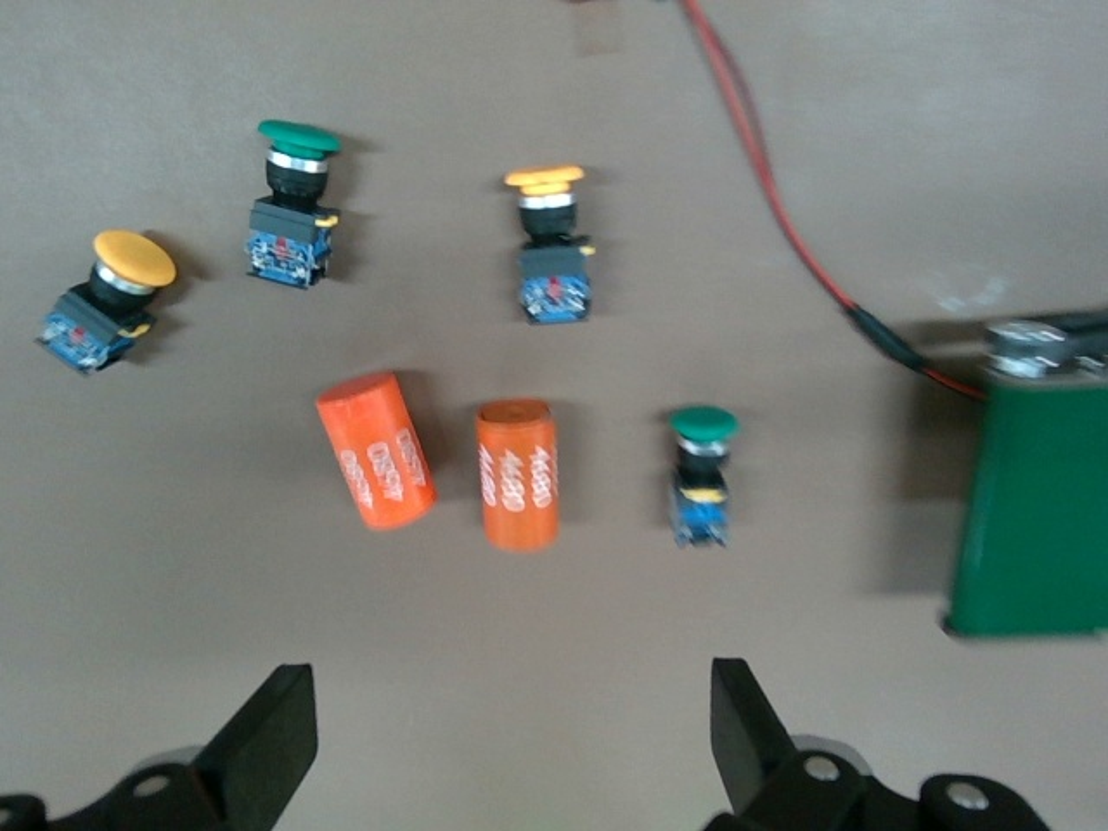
After rotating the image 180 degrees, does the orange cylinder at (516, 442) appear to the left of the green-capped button at (295, 139)?
yes
Reading the objects left to right like words in a sentence, does the orange cylinder at (516, 442) come before or after the green-capped button at (295, 139)?
after
Viewed upside down, would the green-capped button at (295, 139) look lower in the photo than the orange cylinder at (516, 442)?
yes
